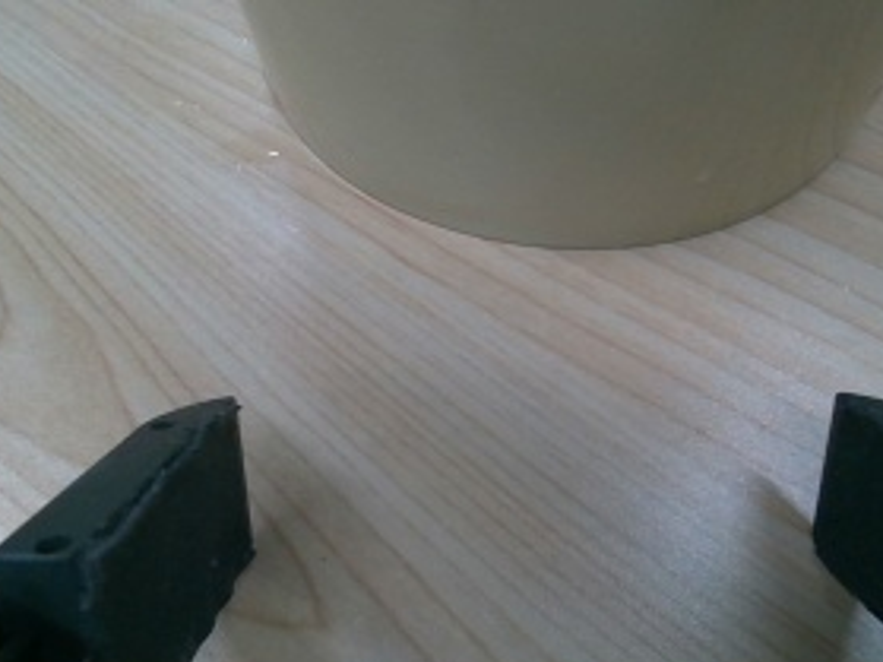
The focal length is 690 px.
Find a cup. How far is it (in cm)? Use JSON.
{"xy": [552, 121], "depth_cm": 10.0}
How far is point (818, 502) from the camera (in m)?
0.10
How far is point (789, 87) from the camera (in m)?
0.10
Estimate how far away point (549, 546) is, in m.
0.10
